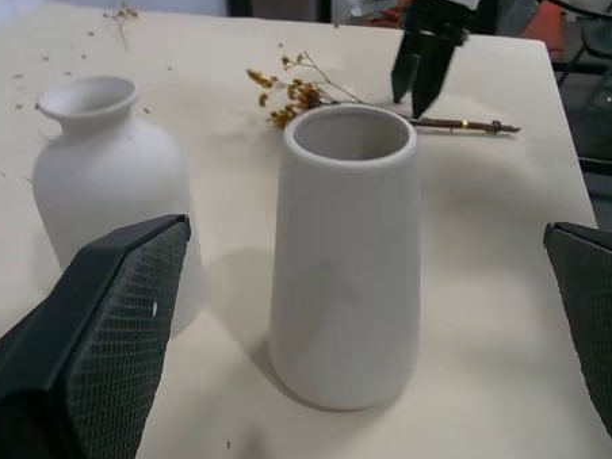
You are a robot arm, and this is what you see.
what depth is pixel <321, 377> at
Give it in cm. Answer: 24.2
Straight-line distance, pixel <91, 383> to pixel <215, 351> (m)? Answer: 0.224
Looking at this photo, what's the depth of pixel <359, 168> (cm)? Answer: 19.0
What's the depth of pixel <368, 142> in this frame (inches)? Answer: 8.8
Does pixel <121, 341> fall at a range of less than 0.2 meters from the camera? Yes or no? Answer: Yes
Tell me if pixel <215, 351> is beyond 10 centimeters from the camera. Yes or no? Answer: Yes
